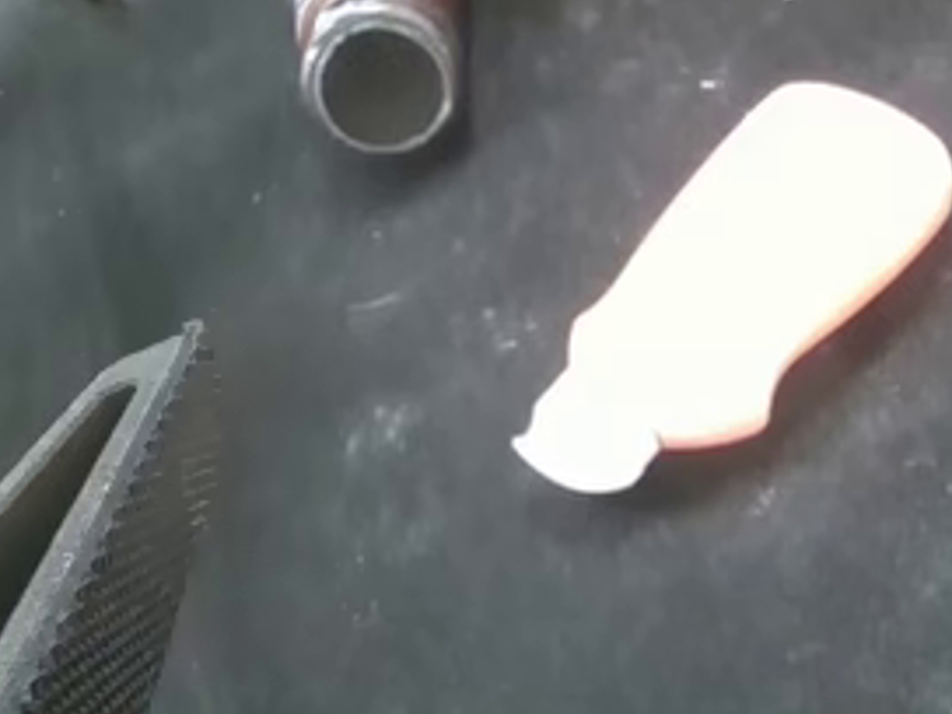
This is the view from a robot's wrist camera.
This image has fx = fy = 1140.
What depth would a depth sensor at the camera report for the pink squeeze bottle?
264 millimeters

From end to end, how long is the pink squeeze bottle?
119 millimeters

